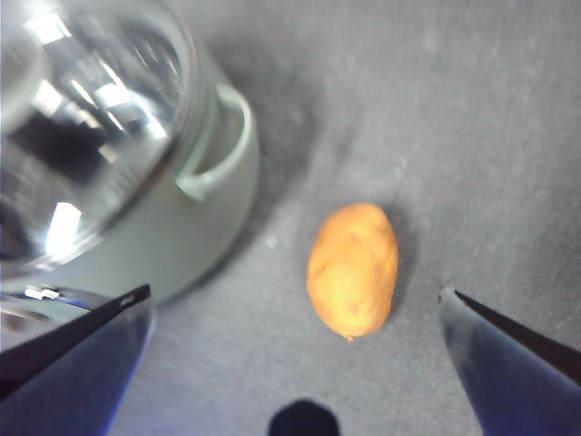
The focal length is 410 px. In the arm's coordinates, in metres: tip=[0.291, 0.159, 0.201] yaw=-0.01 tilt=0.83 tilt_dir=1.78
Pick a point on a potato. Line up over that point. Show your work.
Potato: pixel (353, 269)
Where the gripper would land: (353, 359)
Error right in the picture ≈ 0.008 m
Error up in the picture ≈ 0.050 m
Picture right, in the arm's axes = (cos(yaw), sin(yaw)) = (cos(-0.01), sin(-0.01)) = (1.000, -0.010)
Picture up, in the arm's axes = (-sin(yaw), cos(yaw)) = (0.010, 1.000)
Move = error right · picture right + error up · picture up = 0.008 · (1.000, -0.010) + 0.050 · (0.010, 1.000) = (0.009, 0.050) m
Target = tip + move = (0.291, 0.159) + (0.009, 0.050) = (0.300, 0.209) m
Distance to move = √(0.009² + 0.050²) = 0.051 m
Lined up to begin with (within 0.02 m)? 0.051 ≥ 0.02, so no
